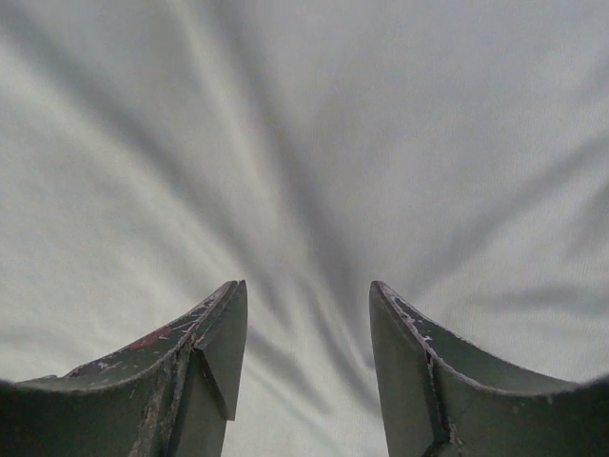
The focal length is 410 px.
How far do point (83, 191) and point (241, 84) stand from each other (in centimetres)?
9.1

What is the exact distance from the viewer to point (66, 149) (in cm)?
19.5

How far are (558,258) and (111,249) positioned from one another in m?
0.211

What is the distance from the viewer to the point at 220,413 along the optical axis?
104 mm

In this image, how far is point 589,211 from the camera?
179mm

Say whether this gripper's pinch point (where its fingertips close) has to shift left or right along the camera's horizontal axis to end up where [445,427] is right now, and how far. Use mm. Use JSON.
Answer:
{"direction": "right", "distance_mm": 21}

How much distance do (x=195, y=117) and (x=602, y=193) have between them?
185 millimetres

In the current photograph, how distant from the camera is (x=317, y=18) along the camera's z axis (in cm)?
17.5

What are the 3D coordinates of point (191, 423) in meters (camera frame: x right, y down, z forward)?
(-0.022, 0.038, 0.081)

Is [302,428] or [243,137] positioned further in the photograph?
[302,428]

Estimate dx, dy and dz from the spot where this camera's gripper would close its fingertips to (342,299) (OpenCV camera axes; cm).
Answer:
(1.8, 1.3, 4.8)

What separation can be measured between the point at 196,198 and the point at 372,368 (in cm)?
11.9

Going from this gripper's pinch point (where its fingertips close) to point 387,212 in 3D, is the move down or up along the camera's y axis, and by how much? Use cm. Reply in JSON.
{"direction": "up", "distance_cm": 2.9}

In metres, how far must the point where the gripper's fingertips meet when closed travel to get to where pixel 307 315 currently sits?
0.055

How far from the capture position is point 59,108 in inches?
7.54

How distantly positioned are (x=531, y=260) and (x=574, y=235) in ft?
0.070

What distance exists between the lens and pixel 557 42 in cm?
17.0

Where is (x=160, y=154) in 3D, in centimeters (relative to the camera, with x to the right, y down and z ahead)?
(-6.7, -3.4, 19.2)

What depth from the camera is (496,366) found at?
75 mm

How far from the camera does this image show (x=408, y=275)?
0.192 meters

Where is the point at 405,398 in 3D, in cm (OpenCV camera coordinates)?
(2.2, 3.7, 8.8)

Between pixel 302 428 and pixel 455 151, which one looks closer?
pixel 455 151

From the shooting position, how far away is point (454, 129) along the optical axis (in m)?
0.179

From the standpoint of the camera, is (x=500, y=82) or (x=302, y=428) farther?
(x=302, y=428)

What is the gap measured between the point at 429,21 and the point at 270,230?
0.376 feet
